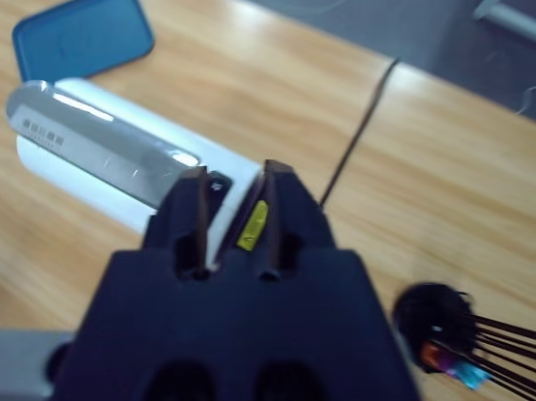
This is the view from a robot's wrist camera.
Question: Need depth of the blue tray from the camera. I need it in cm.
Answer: 51.8 centimetres

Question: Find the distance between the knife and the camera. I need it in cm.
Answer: 22.2 centimetres

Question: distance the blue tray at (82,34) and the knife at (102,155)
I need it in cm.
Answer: 42.4 centimetres

